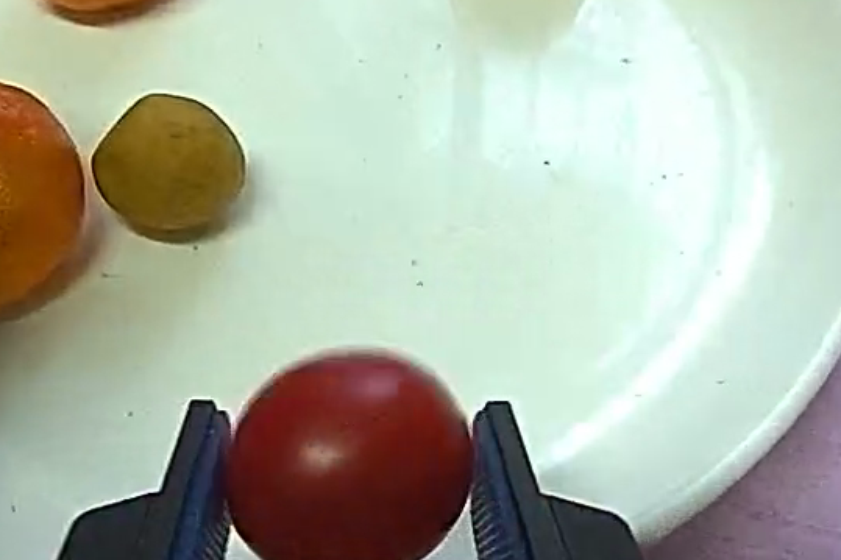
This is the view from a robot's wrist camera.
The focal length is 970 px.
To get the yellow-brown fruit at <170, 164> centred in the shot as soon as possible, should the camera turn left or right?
left
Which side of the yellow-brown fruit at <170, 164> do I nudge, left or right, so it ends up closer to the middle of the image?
left
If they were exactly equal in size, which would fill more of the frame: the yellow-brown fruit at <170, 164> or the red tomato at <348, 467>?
the red tomato
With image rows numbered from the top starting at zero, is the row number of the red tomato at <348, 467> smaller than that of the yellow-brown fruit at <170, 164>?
no
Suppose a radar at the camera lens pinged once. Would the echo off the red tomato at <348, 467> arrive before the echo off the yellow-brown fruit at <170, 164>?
yes
